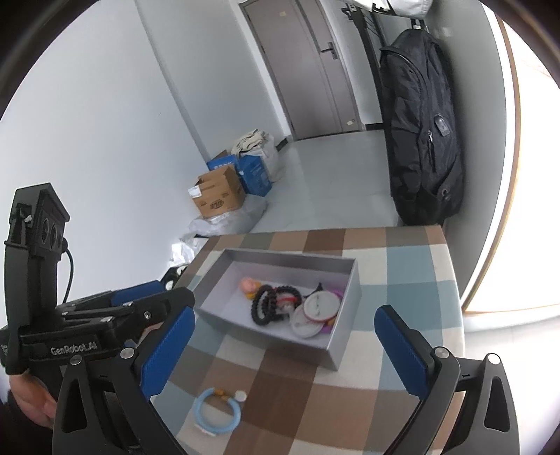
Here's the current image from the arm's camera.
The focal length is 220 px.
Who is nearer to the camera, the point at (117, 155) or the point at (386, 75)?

the point at (386, 75)

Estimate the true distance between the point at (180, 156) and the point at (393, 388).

1.40 m

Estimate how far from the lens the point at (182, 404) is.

0.19 m

